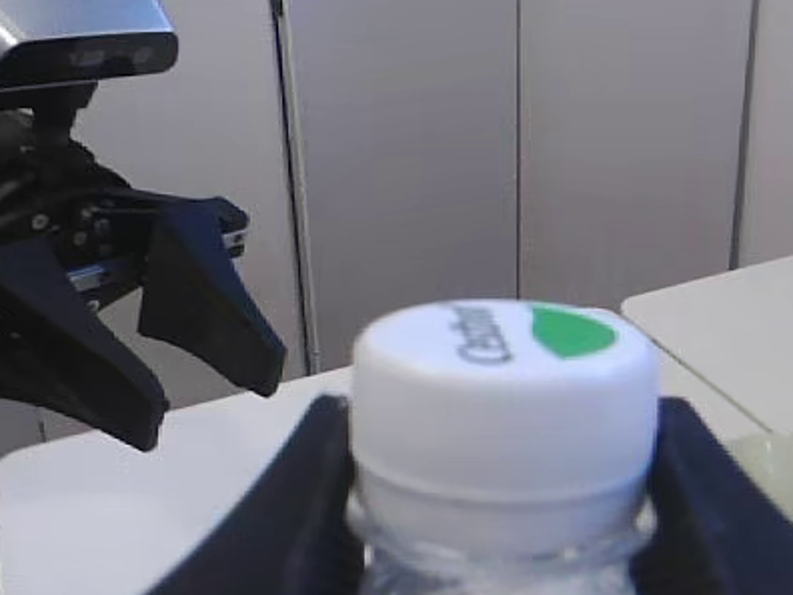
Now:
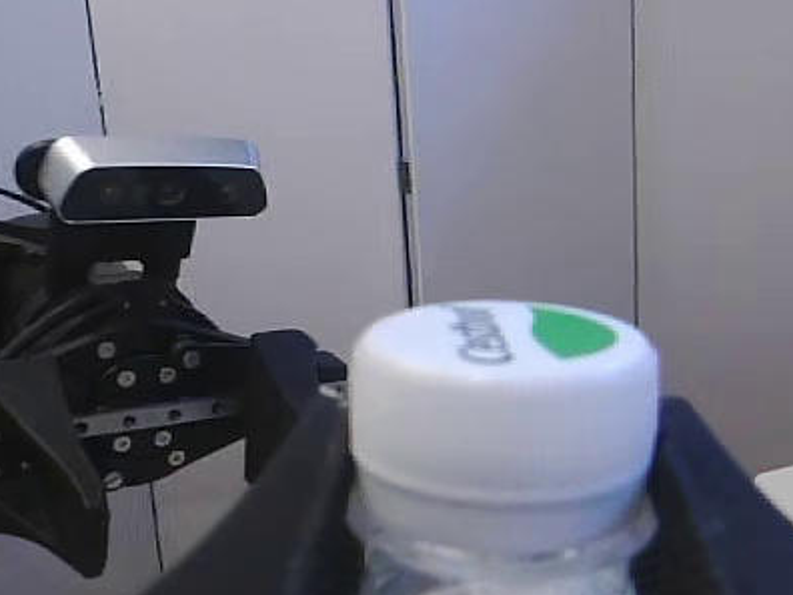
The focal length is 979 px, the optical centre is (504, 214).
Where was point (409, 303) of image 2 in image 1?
[285, 129]
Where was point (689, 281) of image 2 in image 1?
[572, 110]
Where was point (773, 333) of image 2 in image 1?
[651, 163]
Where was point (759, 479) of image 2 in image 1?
[630, 299]
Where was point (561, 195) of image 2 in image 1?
[444, 19]
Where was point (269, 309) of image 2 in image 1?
[133, 133]
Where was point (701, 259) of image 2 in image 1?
[584, 88]
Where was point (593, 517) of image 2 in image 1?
moved
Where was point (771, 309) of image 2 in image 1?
[650, 139]
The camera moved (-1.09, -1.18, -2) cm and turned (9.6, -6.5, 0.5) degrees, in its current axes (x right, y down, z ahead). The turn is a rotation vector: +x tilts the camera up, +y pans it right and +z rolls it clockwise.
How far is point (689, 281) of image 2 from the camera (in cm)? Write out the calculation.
In image 1: (572, 110)
Lens distortion: small
Corrected for the turn = (572, 110) rotated by (-9.6, 6.5, -0.5) degrees = (685, 273)
Parallax in y = 273 − 281 = -8 px, too small to triangulate
Depth ≈ 166.6 cm
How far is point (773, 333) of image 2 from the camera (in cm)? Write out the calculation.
In image 1: (651, 163)
Lens distortion: small
Corrected for the turn = (651, 163) rotated by (-9.6, 6.5, -0.5) degrees = (769, 327)
Parallax in y = 327 − 333 = -6 px, too small to triangulate
Depth ≈ 172.7 cm
